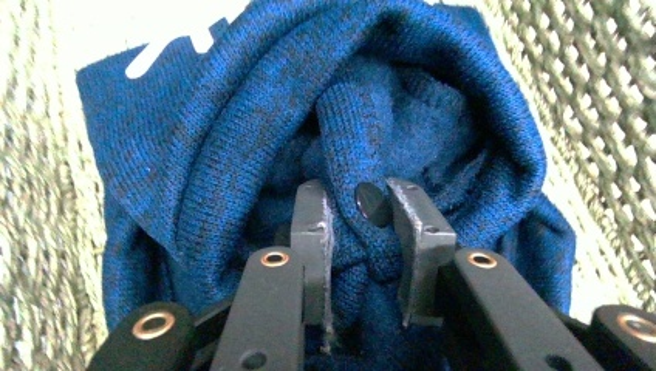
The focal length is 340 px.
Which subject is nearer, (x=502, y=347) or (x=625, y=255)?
(x=502, y=347)

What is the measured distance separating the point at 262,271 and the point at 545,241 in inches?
3.90

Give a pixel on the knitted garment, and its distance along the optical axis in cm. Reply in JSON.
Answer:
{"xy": [232, 122], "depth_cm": 9.0}

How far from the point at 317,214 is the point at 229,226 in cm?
2.5

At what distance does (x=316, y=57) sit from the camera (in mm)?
90

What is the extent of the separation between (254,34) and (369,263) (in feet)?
0.223

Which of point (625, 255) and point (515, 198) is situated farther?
point (625, 255)

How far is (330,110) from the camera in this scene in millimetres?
93

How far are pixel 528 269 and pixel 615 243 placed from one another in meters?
0.103

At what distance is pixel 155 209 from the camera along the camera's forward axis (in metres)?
0.093

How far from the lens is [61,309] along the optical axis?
15.1cm

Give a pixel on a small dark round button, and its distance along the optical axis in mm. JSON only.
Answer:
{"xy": [373, 204], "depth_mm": 92}

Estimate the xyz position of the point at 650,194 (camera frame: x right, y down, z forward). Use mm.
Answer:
(158, 4, 164)

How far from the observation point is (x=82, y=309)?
0.504ft

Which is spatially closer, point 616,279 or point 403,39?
point 403,39

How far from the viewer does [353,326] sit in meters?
0.092

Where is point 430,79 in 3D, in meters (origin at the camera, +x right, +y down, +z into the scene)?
(0.032, -0.033, 0.105)

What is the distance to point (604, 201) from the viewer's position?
181mm

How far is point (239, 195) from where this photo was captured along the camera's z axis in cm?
9.0
